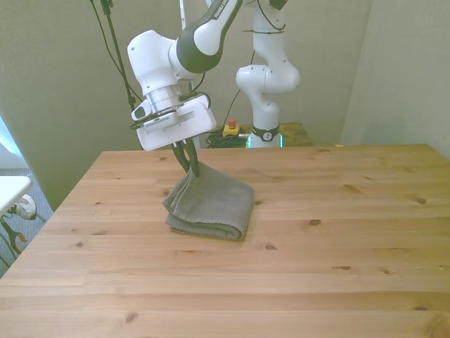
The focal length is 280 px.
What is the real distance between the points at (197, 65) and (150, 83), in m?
0.116
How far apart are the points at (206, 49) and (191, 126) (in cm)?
17.1
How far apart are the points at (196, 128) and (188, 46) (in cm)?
17.6
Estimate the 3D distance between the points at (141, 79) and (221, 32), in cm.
20.8
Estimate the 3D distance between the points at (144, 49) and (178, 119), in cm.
16.6
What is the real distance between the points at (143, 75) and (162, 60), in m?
0.054
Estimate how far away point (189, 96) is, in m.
0.646
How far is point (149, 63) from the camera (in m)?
0.610
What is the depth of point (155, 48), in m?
0.616
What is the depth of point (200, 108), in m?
0.635
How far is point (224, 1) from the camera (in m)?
0.629
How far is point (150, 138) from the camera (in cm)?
69.2
